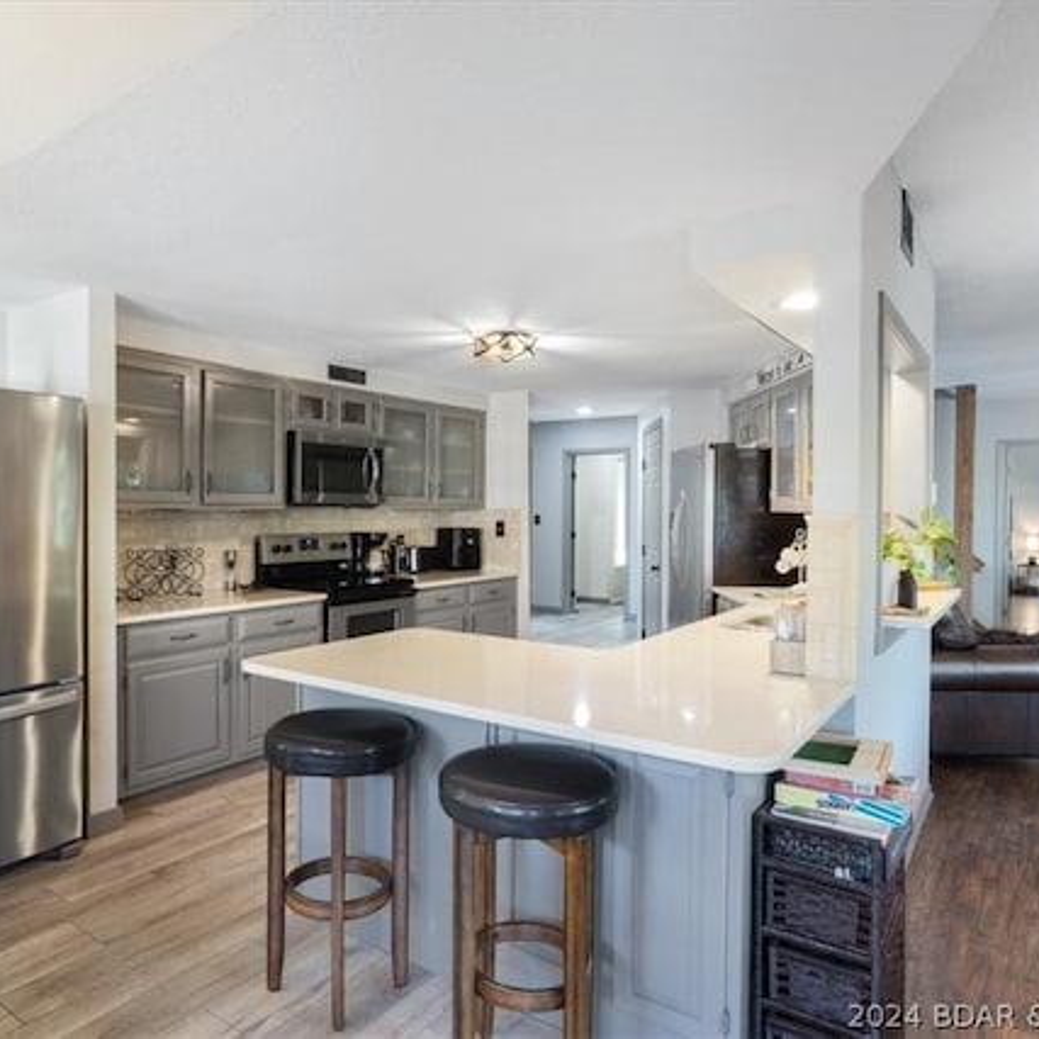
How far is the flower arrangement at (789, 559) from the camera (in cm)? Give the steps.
Opposite edges: (799, 528), (798, 584)
Real span ≈ 18.8 cm
Span in the image = √((799 - 798)² + (584 - 528)²) = 56 px
Focal length ≈ 790 px
Depth = focal length × real span / span in the image = 790 × 18.8 / 56 = 265.2 cm
